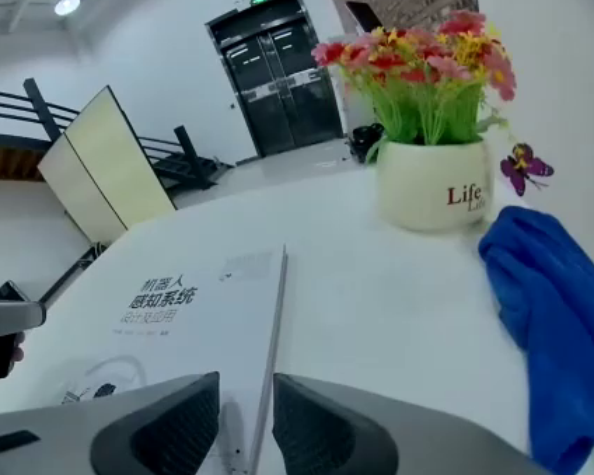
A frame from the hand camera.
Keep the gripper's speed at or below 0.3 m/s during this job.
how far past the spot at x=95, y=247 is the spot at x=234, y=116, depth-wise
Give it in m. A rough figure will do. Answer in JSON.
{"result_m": 2.3}
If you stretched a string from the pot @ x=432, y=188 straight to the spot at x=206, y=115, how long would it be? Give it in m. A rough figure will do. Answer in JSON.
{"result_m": 5.4}
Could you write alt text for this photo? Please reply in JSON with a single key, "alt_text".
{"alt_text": "A gripper's view of a white table holding a book with a Chinese title, a pot of colorful flowers and a blue cloth, with dark double doors in the background."}
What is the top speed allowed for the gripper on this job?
0.3 m/s
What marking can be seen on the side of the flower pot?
The pot has the word "Life" printed on it in dark letters, with a smaller, fainter "Life" just below.
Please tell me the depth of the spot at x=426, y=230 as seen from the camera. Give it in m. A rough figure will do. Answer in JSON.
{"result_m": 0.2}
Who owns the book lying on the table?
I can't tell who owns the book from this photo.
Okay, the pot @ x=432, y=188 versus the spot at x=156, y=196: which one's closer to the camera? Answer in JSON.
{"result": "pot @ x=432, y=188"}
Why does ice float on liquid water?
Ice floats because water expands as it freezes, making ice less dense than liquid water.
